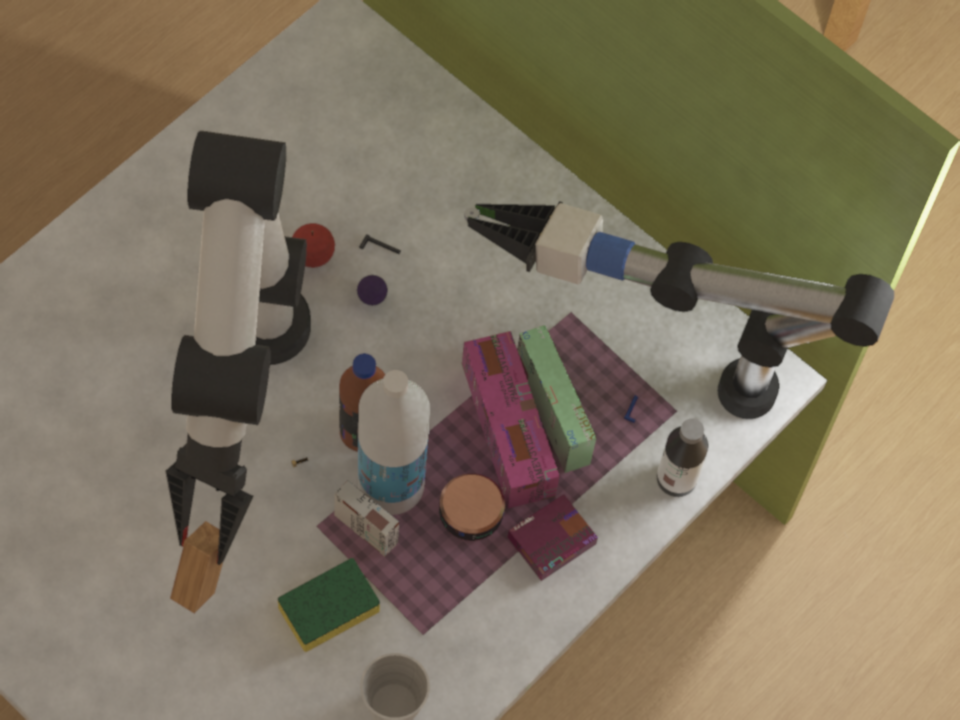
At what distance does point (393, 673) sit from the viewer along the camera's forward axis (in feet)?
9.657

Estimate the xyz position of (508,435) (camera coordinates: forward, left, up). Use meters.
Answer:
(3.058, -0.037, -0.099)

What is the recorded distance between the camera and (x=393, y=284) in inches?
127.11

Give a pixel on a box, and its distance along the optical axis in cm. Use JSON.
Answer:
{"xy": [366, 518], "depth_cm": 298.9}

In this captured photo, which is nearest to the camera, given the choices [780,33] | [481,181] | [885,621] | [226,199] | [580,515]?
[226,199]

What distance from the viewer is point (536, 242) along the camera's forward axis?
9.895 ft

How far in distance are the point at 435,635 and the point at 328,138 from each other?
0.762 metres

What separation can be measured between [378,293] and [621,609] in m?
0.782

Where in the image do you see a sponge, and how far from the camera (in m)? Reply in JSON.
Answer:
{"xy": [328, 604], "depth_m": 2.977}

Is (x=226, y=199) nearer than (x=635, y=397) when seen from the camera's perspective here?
Yes

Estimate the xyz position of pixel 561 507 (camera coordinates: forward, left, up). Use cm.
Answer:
(306.1, -10.7, -19.3)

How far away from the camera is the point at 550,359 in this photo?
10.137 feet

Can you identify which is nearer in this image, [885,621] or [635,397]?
[635,397]

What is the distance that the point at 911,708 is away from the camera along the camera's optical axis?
363.0 centimetres

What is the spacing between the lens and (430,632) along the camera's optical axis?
3004mm

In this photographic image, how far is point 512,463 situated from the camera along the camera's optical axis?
3040mm

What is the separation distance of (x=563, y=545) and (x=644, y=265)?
0.380m

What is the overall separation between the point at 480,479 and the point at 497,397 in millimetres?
111

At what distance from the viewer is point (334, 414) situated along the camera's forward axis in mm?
3135
